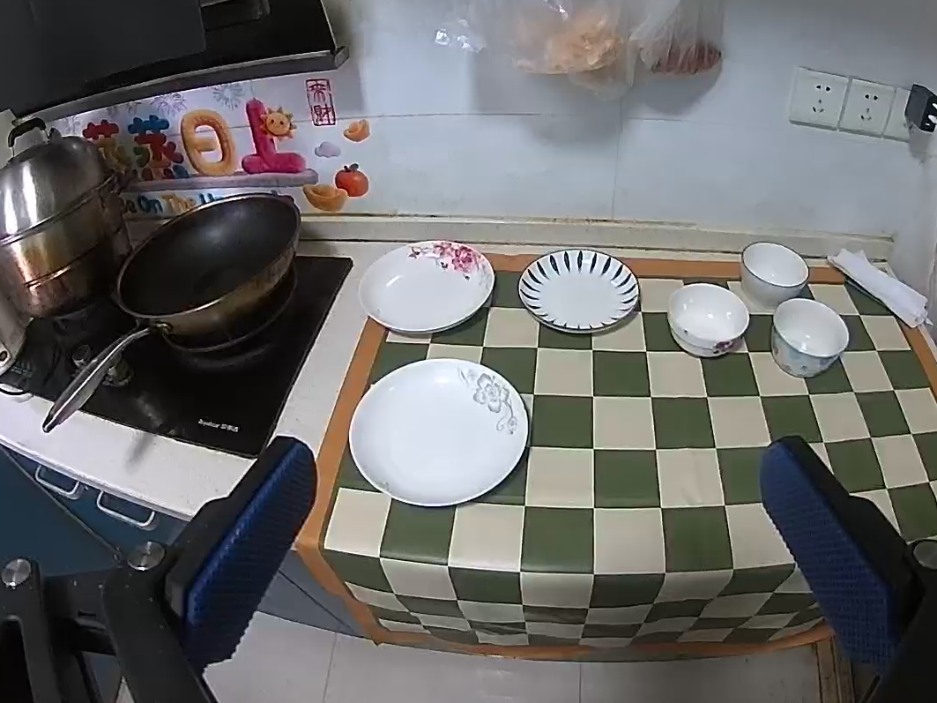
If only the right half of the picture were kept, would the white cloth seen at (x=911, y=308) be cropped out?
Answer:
no
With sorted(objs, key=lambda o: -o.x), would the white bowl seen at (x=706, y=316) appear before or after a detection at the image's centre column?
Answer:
before
